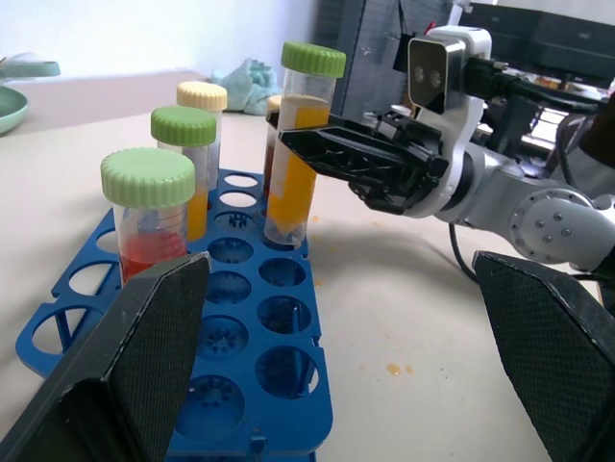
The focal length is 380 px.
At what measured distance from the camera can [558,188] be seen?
263 millimetres

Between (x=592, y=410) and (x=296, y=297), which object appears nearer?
(x=592, y=410)

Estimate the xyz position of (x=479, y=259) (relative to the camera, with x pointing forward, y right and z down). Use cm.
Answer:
(9.8, 4.5, 0.7)

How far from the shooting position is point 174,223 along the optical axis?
15.4 centimetres

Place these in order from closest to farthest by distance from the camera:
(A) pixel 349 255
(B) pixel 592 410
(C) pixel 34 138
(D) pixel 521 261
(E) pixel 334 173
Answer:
(B) pixel 592 410 < (D) pixel 521 261 < (E) pixel 334 173 < (A) pixel 349 255 < (C) pixel 34 138

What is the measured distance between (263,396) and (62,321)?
0.361 ft

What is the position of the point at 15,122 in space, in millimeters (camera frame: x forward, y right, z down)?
(420, -331, -125)

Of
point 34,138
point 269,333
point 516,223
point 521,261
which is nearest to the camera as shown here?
point 521,261

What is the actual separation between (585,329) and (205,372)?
0.134 metres

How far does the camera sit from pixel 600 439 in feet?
0.203

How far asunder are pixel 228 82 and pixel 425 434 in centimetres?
61.1

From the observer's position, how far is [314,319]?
19.3 cm

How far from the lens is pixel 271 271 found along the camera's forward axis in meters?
0.235

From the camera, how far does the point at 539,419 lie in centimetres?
7.4

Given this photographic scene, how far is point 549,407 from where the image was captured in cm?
7.0

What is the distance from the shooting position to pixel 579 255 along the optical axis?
26.5 centimetres

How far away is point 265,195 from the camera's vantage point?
0.301 metres

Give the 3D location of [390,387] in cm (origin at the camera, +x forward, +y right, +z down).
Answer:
(21.9, 4.8, 9.0)

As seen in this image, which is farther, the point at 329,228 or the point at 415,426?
the point at 329,228

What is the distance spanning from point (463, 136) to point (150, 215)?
193mm

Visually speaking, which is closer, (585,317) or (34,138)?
(585,317)

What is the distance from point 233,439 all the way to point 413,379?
5.21 inches
